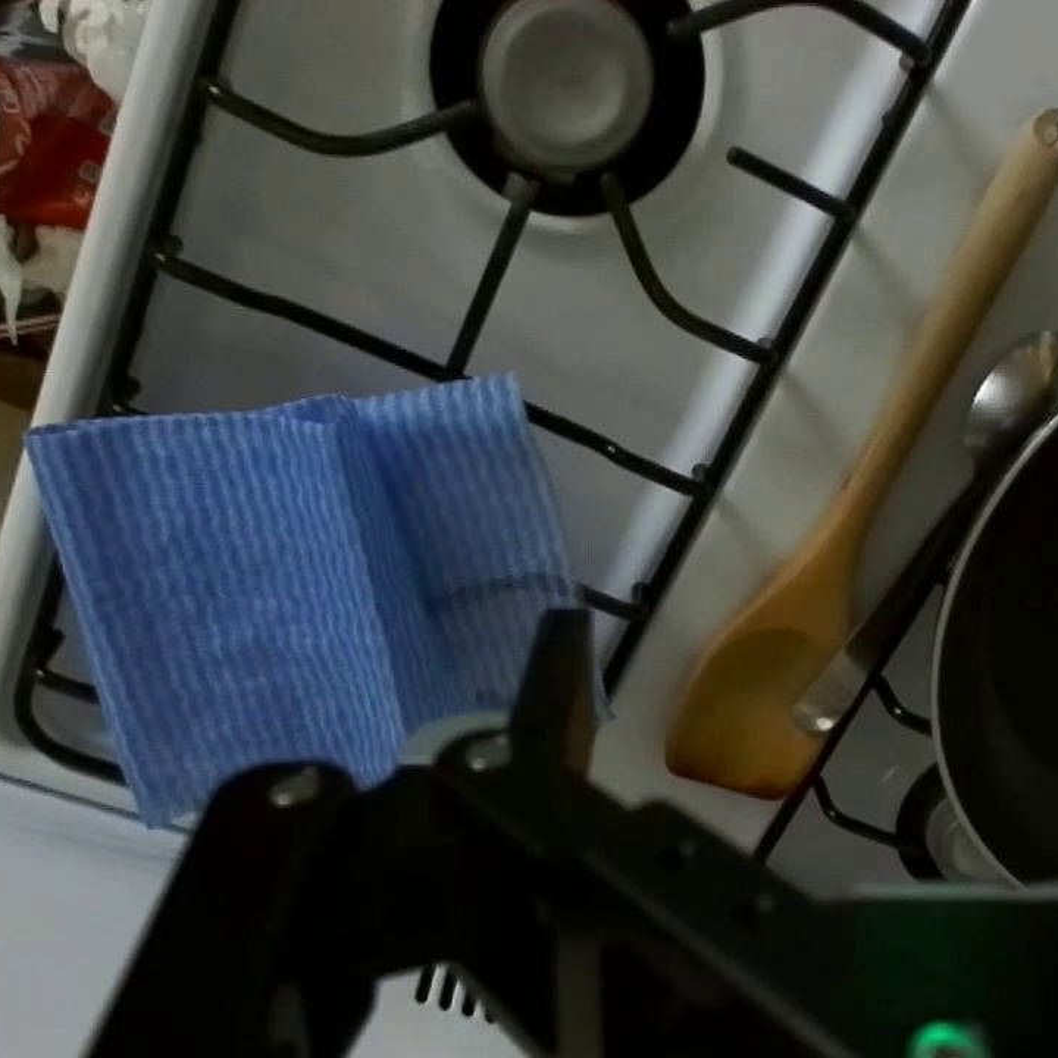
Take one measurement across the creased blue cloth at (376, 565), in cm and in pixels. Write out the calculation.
Real span ≈ 17.9 cm
Opposite edges: (81, 637), (559, 522)
Apparent span = √((559 − 81)² + (637 − 522)²) = 492 px
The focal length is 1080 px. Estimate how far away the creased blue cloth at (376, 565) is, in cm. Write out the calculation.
Depth = focal length × real span / apparent span = 1080 × 17.9 / 492 = 39.3 cm
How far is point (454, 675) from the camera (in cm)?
42.6
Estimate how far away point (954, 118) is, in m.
0.394
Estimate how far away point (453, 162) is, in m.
0.391
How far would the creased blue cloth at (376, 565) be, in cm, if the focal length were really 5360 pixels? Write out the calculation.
Depth = focal length × real span / apparent span = 5360 × 17.9 / 492 = 195.0 cm
